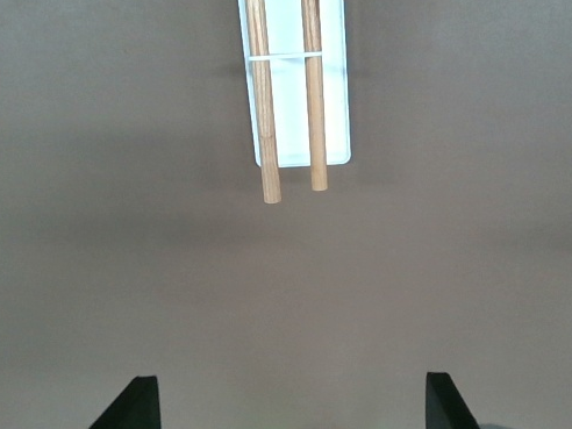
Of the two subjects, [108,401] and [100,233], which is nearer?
[100,233]

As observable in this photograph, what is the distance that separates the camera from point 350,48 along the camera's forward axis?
46.2cm

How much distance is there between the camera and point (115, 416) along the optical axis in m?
0.127

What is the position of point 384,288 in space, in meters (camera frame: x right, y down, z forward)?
(0.122, 0.092, 0.549)

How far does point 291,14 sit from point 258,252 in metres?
0.269

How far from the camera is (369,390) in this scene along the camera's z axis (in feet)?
1.973

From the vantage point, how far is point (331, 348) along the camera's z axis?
584mm

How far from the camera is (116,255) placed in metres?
0.567

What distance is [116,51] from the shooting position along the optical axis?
487 millimetres

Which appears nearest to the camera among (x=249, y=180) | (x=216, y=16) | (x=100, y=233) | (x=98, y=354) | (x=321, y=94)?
(x=321, y=94)

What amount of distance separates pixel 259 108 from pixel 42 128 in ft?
0.968

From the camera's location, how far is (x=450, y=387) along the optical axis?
0.434 ft

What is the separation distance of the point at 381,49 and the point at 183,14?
208mm

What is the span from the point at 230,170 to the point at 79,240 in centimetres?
20.8

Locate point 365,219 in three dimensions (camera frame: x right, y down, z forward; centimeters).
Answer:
(9.3, 0.5, 52.2)

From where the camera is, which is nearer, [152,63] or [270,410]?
[152,63]

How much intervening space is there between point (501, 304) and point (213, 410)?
413 millimetres

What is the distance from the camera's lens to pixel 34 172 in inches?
21.27

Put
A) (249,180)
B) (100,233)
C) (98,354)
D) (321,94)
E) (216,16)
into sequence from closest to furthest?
(321,94) → (216,16) → (249,180) → (100,233) → (98,354)

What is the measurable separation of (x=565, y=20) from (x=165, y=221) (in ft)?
1.597

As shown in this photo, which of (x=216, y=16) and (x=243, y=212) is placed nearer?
(x=216, y=16)

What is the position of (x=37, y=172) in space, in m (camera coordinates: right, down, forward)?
(-0.284, -0.048, 0.540)

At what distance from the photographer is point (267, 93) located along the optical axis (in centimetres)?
36.4
